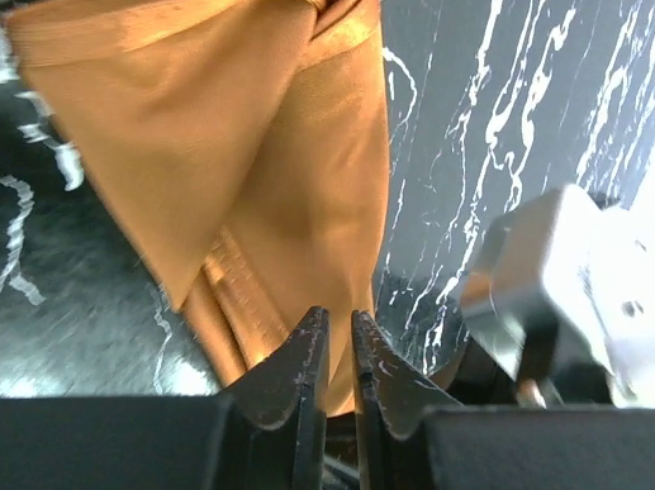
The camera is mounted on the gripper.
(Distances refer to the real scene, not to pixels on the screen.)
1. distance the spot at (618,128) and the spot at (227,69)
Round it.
Measured in 3D, the distance from the spot at (618,128) to the spot at (227,69) is 43 cm.
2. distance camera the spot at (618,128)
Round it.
The picture puts the spot at (618,128) at a depth of 43 cm.
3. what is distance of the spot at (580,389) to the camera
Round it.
Measured from the camera, the spot at (580,389) is 9 cm away.
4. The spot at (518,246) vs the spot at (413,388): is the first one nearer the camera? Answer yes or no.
no
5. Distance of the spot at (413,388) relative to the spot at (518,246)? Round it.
The straight-line distance between the spot at (518,246) and the spot at (413,388) is 4 cm.
